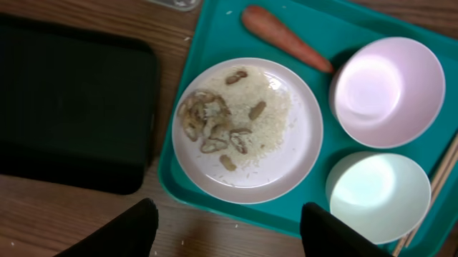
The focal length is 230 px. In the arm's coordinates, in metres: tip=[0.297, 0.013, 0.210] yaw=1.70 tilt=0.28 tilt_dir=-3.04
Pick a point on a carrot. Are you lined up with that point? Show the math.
Carrot: at (262, 24)
Going straight down, the gripper lands at: (227, 128)
Offset right in the image ≈ 0.037 m
Offset up in the image ≈ 0.119 m
Image right, in the arm's axes = (cos(yaw), sin(yaw)) = (cos(1.70), sin(1.70)) = (-0.129, 0.992)
Image up, in the arm's axes = (-sin(yaw), cos(yaw)) = (-0.992, -0.129)
Move = offset right × image right + offset up × image up = 0.037 × (-0.129, 0.992) + 0.119 × (-0.992, -0.129) = (-0.123, 0.021) m
Goal = tip + move = (0.297, 0.013) + (-0.123, 0.021) = (0.174, 0.034) m
Length of the move = √((-0.123)² + 0.021²) = 0.125 m
Lined up (within 0.02 m)? 0.125 ≥ 0.02, so no
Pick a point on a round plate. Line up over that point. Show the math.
Round plate: at (258, 183)
Going straight down, the gripper lands at: (227, 128)
Offset right in the image ≈ 0.042 m
Offset up in the image ≈ -0.078 m
Image right, in the arm's axes = (cos(yaw), sin(yaw)) = (cos(1.70), sin(1.70)) = (-0.129, 0.992)
Image up, in the arm's axes = (-sin(yaw), cos(yaw)) = (-0.992, -0.129)
Move = offset right × image right + offset up × image up = 0.042 × (-0.129, 0.992) + (-0.078) × (-0.992, -0.129) = (0.072, 0.052) m
Goal = tip + move = (0.297, 0.013) + (0.072, 0.052) = (0.369, 0.065) m
Length of the move = √(0.072² + 0.052²) = 0.089 m
Lined up to begin with (within 0.02 m)? 0.089 ≥ 0.02, so no
